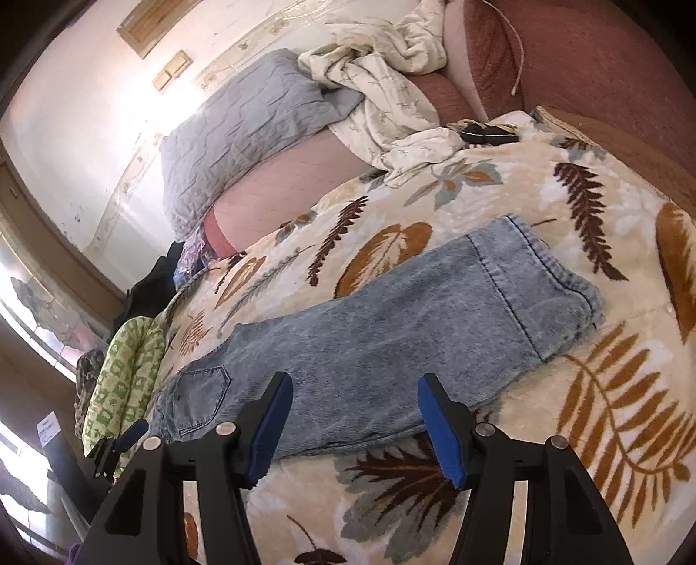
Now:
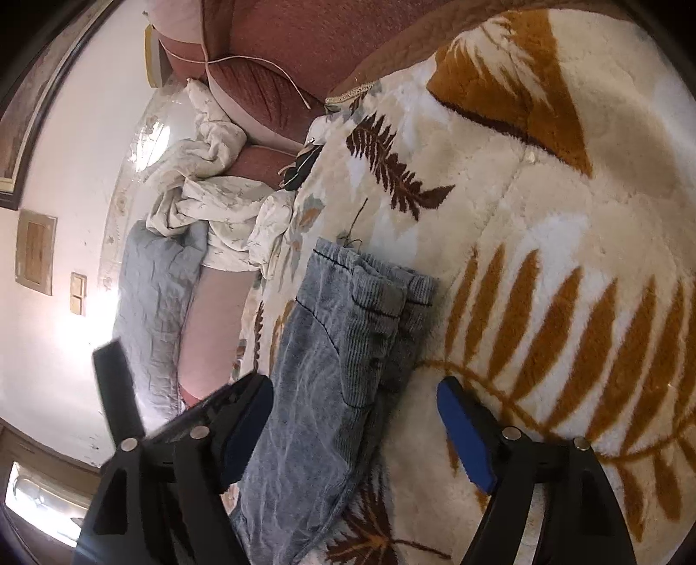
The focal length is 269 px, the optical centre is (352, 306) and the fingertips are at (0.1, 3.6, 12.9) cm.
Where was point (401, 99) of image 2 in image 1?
[623, 193]
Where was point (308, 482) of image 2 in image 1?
[390, 387]
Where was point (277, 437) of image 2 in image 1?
[360, 327]
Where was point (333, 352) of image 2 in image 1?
[503, 303]
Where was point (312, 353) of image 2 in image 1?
[465, 287]
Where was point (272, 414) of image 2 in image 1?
[368, 305]
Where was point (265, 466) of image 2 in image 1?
[314, 344]
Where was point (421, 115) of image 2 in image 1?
[639, 226]
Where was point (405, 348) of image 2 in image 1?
[570, 341]
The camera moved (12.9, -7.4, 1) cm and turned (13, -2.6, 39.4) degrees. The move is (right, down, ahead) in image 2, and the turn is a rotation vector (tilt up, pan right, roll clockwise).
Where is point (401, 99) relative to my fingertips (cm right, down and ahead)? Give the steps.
In image 1: (623, 193)
Lens distortion: too large to triangulate
Estimated depth ≈ 18.0 cm
Right of the camera ≈ 4.3 cm
Down from the camera ≈ -18.2 cm
From the fingertips = (right, down, depth) − fingertips = (4.3, -18.2, 18.0) − (0.1, 3.6, 12.9) = (4.2, -21.8, 5.1) cm
Between the fingers? no
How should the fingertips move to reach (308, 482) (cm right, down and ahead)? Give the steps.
In image 1: (390, 387)
Lens distortion: too large to triangulate
Estimated depth ≈ 18.5 cm
Right of the camera ≈ -3.7 cm
Down from the camera ≈ 14.5 cm
From the fingertips = (right, down, depth) − fingertips = (-3.7, 14.5, 18.5) − (0.1, 3.6, 12.9) = (-3.8, 10.9, 5.6) cm
Between the fingers? no
